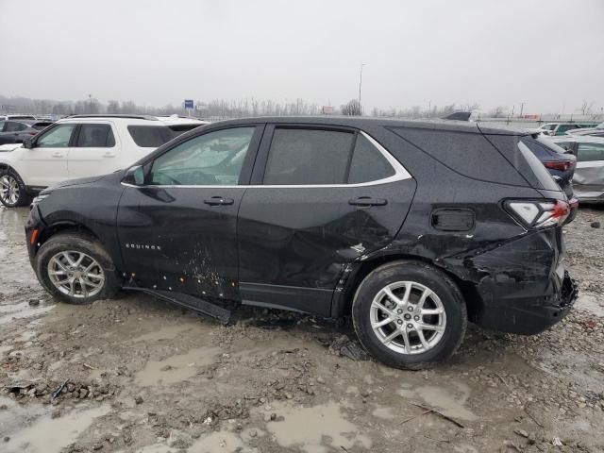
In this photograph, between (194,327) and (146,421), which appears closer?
(146,421)

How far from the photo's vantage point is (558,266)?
306 centimetres

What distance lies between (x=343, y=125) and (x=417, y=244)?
1.04m

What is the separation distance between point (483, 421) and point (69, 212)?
3.66m

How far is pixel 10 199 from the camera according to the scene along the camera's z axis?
9258 millimetres

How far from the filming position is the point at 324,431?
8.63 ft

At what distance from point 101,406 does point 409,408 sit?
1918 millimetres

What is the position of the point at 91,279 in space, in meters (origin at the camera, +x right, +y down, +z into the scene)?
(-1.95, 0.49, 4.18)

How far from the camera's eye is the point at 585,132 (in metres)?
17.8

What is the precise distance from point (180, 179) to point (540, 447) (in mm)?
3122

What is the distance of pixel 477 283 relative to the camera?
3.00m

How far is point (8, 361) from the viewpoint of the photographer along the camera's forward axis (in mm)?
3309

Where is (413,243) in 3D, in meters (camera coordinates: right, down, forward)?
(0.76, 0.12, 3.06)

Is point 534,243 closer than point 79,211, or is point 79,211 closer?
point 534,243

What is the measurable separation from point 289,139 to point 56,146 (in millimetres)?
6849

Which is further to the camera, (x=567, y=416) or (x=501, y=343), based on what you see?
(x=501, y=343)

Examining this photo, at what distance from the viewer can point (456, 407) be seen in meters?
2.85

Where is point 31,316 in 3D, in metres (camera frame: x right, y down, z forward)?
(-2.43, 0.81, 4.07)

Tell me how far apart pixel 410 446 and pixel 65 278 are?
3374 millimetres

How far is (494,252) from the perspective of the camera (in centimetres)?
294

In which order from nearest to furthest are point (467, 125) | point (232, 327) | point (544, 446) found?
point (544, 446) → point (467, 125) → point (232, 327)

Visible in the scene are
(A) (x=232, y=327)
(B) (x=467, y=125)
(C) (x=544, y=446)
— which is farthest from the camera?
(A) (x=232, y=327)

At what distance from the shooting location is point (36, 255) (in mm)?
4242
